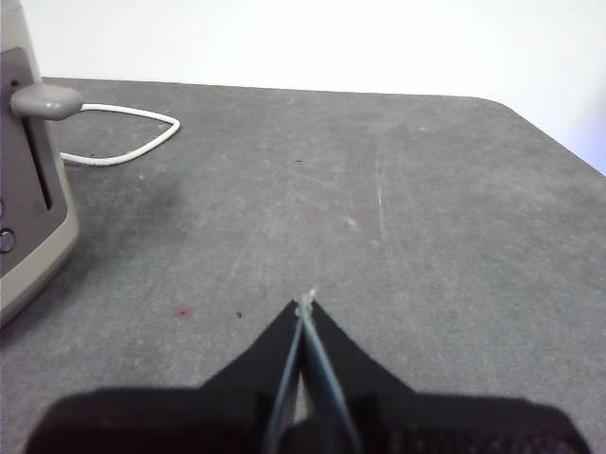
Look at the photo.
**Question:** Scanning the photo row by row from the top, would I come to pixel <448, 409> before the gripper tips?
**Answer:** No.

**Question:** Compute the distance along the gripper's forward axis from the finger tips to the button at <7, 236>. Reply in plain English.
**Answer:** It's 10.2 cm.

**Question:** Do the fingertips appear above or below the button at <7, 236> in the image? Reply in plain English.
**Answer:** The fingertips appear below the button at <7, 236> in the image.

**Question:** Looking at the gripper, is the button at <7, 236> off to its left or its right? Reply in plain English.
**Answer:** Hmm, left.

